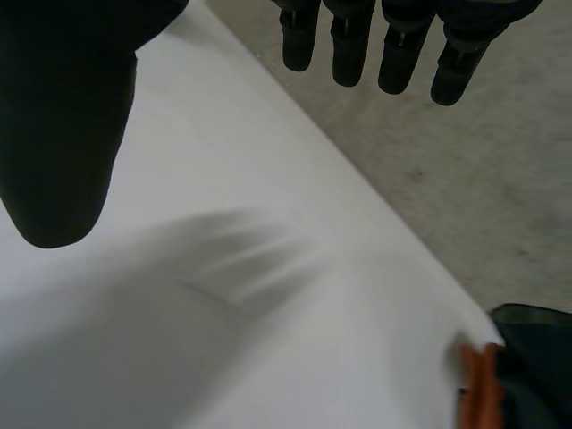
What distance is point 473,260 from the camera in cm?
59.1

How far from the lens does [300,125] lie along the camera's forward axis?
0.614 m

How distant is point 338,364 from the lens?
0.240m

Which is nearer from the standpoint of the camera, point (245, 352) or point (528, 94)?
point (245, 352)

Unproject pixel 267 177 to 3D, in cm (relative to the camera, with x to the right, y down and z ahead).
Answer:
(-1.6, -3.6, 37.0)

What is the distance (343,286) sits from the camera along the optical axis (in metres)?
0.319

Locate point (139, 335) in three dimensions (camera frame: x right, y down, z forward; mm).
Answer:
(-66, 58, 162)

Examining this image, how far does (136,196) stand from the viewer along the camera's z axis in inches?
8.83

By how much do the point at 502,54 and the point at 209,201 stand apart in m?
0.531

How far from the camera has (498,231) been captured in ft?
1.862

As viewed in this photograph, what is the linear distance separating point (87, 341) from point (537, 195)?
0.619 metres

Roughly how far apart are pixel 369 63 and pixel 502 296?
462 mm

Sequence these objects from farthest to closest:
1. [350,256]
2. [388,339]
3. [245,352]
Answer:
1. [350,256]
2. [388,339]
3. [245,352]

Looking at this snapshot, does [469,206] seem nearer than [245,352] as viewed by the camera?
No

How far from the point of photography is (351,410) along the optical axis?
0.717ft

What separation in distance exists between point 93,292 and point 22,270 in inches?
1.16

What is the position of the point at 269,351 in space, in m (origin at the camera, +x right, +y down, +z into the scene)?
(-0.008, 0.083, 0.208)

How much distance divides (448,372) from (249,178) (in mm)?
269

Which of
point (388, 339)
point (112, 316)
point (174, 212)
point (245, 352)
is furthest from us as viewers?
point (388, 339)

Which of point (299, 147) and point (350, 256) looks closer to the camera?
point (350, 256)

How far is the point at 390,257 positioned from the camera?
45.1 cm

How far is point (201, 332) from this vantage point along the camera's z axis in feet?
0.608

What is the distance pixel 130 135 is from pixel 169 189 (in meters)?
0.054
